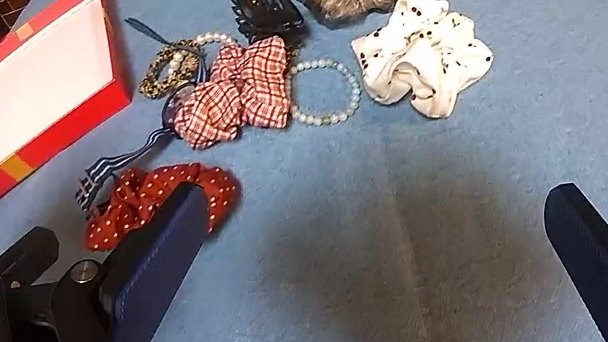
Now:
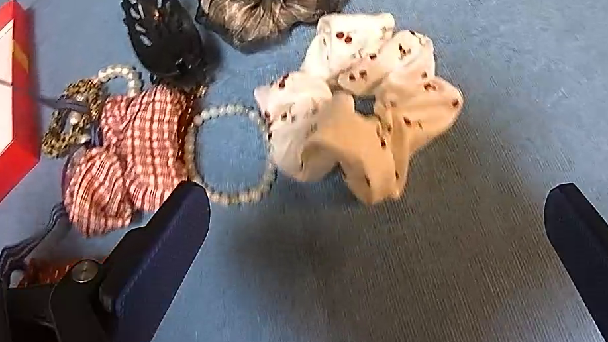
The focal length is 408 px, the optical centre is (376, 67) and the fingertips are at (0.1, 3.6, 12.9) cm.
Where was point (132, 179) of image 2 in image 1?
[248, 98]
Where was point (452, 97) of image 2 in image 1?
[486, 54]
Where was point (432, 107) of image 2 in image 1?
[473, 57]
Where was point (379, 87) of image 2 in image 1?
[439, 43]
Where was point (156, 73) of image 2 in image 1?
[263, 33]
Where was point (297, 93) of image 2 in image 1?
[386, 41]
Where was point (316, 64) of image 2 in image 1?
[397, 26]
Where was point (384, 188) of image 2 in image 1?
[443, 105]
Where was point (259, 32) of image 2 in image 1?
[346, 11]
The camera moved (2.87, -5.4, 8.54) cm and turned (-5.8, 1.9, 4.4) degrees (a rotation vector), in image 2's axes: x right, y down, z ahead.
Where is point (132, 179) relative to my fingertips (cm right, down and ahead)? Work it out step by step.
In image 1: (248, 98)
Lens distortion: too large to triangulate
Estimated depth ≈ 16.8 cm
Right of the camera ≈ -12.0 cm
Down from the camera ≈ 5.5 cm
Offset = (right, down, depth) − fingertips = (-12.0, 5.5, 16.8) − (0.1, 3.6, 12.9) = (-12.1, 1.9, 3.9) cm
Between the fingers? no
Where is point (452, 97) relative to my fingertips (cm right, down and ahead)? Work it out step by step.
In image 1: (486, 54)
Lens distortion: small
Corrected for the turn = (486, 54) rotated by (5.8, -1.9, -4.4) degrees = (470, 5)
Disparity in y = 5 − 97 = -92 px
Pixels from centre = 5 − 67 = -62 px
Depth = (focal length × move down − pixels from centre × move ahead) / disparity = (408 × (-5.4) − (-62) × 8.54) / (-92) = (-2203.2 − (-529.48)) / (-92) = -1673.72 / (-92) = 18.2 cm
Right of the camera = (x − centre x) × depth / focal length = (452 − 376) × 18.2 / 408 = 3.4 cm
Down from the camera = (y − centre y) × depth / focal length = (97 − 67) × 18.2 / 408 = 1.3 cm
Offset = (right, down, depth) − fingertips = (3.4, 1.3, 18.2) − (0.1, 3.6, 12.9) = (3.3, -2.3, 5.3) cm
Between the fingers? no
